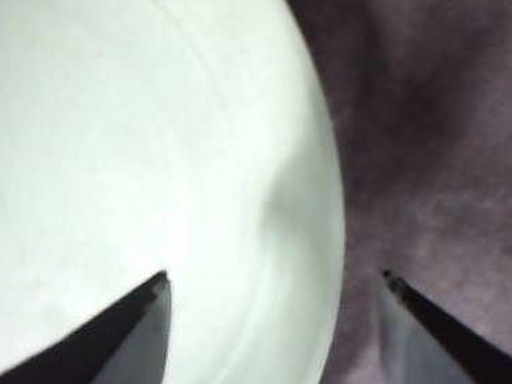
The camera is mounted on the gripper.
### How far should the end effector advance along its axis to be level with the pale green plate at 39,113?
4.9 cm

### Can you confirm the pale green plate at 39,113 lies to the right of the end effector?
no

